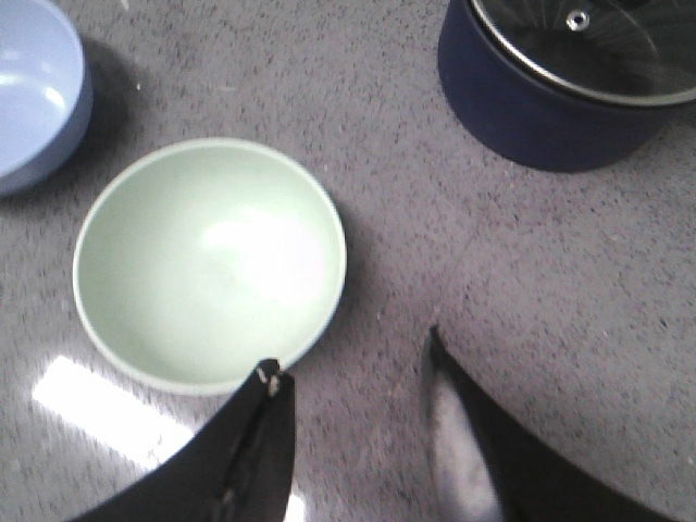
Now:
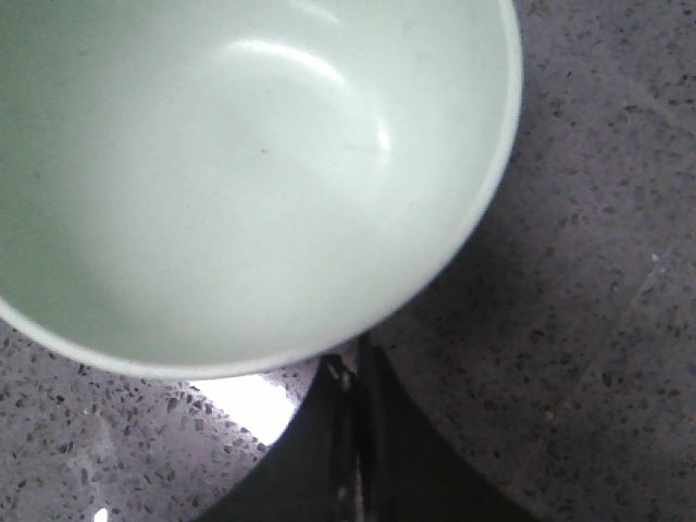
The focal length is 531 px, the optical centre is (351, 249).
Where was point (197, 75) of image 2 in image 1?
[195, 240]
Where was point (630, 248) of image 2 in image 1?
[423, 308]
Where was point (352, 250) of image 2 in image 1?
[288, 325]
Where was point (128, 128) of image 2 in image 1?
[162, 274]
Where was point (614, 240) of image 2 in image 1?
[416, 305]
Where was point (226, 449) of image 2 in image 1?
hidden
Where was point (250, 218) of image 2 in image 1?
[233, 314]
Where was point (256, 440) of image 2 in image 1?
hidden
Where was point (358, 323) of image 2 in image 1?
[292, 360]
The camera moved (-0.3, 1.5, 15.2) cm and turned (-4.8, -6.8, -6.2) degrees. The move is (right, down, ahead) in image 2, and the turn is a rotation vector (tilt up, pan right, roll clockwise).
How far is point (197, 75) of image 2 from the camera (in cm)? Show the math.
Match in image 1: (195, 240)
Lens distortion: small
Without the rotation = (195, 240) rotated by (4.8, 6.8, 6.2) degrees = (265, 183)
Parallax in y = 183 - 75 = 108 px
Pixels from centre = 183 - 249 = -66 px
Depth = (focal length * move down - pixels from centre * move ahead) / parallax = (531 * 1.5 - (-66) * 15.2) / 108 = (796.5 - (-1003.2)) / 108 = 1799.7 / 108 = 16.7 cm
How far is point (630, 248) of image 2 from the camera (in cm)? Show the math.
Match in image 1: (423, 308)
Lens distortion: small
Without the rotation = (423, 308) rotated by (4.8, 6.8, 6.2) degrees = (483, 275)
Parallax in x = 483 - 630 = -147 px
Pixels from centre = 483 - 351 = 132 px
Depth = (focal length * move right - pixels from centre * move ahead) / parallax = (531 * (-0.3) - 132 * 15.2) / (-147) = (-159.3 - 2006.4) / (-147) = -2165.7 / (-147) = 14.7 cm
